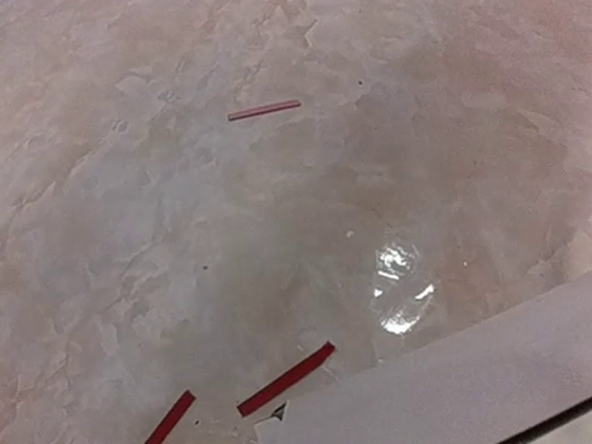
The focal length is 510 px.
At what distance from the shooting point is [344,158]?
0.23 metres

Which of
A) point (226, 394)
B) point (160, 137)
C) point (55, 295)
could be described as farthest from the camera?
point (160, 137)

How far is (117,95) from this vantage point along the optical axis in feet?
0.84

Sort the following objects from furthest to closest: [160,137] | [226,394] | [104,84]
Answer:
[104,84]
[160,137]
[226,394]

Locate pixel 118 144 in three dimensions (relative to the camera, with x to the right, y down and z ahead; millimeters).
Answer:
(-87, -39, 237)

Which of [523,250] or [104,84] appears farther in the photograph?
[104,84]

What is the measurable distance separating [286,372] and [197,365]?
0.107ft

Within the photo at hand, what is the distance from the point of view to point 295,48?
26.9 centimetres

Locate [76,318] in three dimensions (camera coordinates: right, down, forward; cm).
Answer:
(-8.8, 3.8, 18.9)

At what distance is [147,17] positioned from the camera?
29.6 centimetres

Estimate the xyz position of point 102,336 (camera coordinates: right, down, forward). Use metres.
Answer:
(-0.075, 0.044, 0.184)

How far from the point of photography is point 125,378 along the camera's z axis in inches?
6.89

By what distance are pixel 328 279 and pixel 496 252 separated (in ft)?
0.23

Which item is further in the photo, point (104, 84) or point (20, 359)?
point (104, 84)

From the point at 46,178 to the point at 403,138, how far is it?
172mm

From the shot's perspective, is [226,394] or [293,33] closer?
[226,394]

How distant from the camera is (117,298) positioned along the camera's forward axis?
0.634 feet

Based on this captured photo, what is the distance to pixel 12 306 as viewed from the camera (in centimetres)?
19.3

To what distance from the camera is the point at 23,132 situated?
0.25m

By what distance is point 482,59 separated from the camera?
0.26 meters

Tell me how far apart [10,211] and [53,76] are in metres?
0.10

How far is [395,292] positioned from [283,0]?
0.20 metres

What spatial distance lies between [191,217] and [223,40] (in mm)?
120
